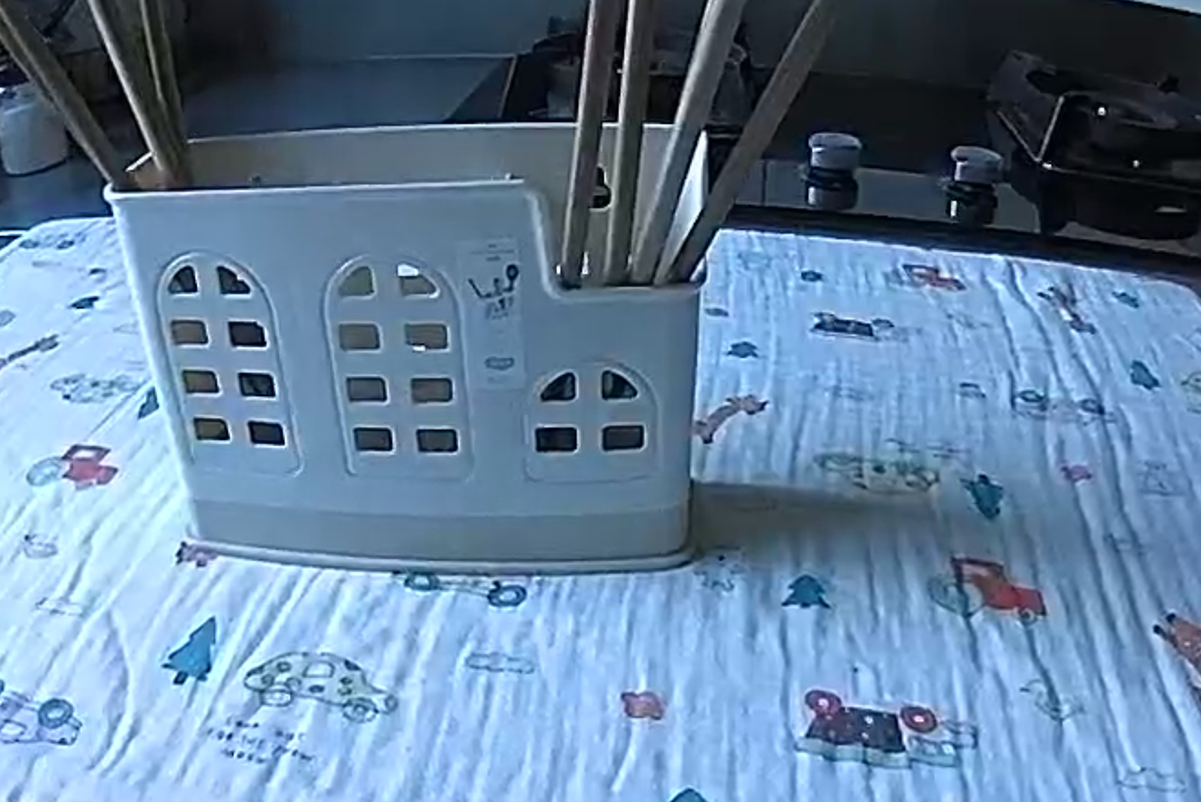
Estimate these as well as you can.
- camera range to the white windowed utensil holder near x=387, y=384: 36.5 cm
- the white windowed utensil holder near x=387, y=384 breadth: 18.3 cm
